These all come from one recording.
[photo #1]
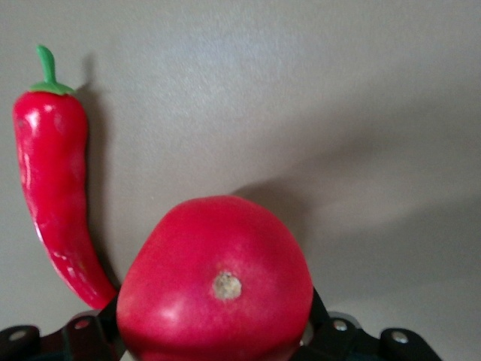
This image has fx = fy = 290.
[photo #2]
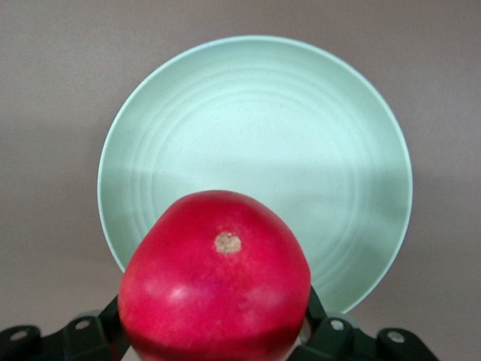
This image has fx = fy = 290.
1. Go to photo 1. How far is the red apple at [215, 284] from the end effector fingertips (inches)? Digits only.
3.0
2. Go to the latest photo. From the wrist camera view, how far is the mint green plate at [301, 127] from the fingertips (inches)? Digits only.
5.0
